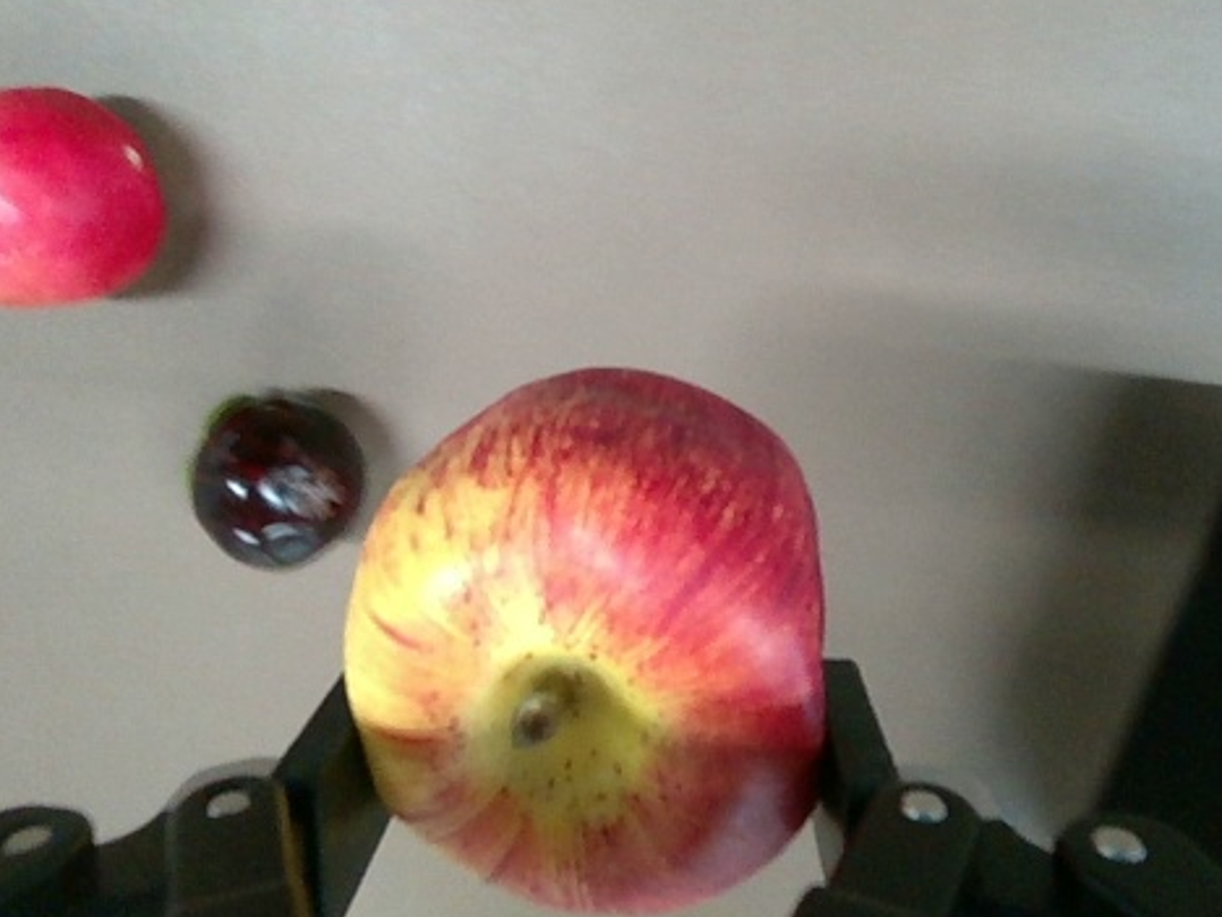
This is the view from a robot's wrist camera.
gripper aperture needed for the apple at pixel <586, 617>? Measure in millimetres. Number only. 61
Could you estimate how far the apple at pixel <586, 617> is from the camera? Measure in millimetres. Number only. 119
